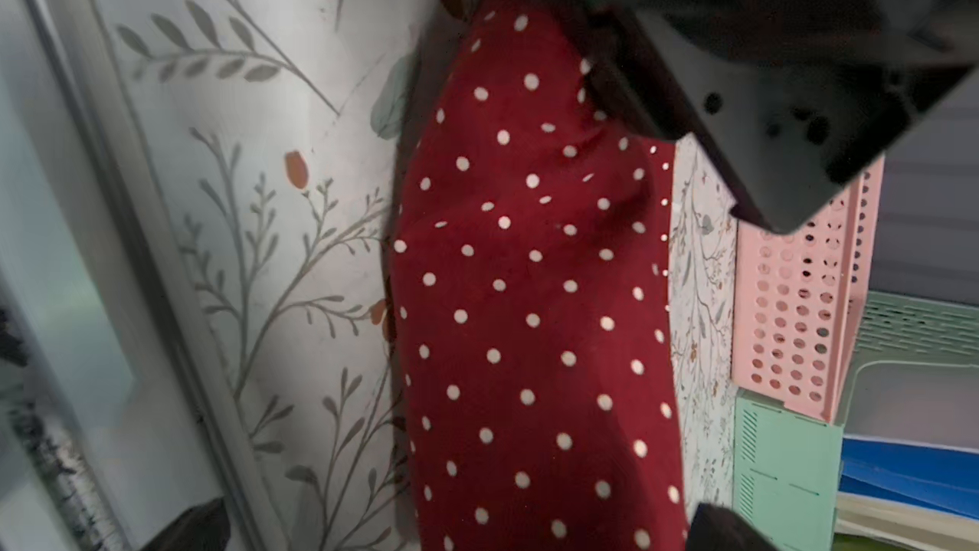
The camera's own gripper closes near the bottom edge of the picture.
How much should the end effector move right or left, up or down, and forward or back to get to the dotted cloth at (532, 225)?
right: 0.6 inches / up: 1.3 inches / forward: 2.2 inches
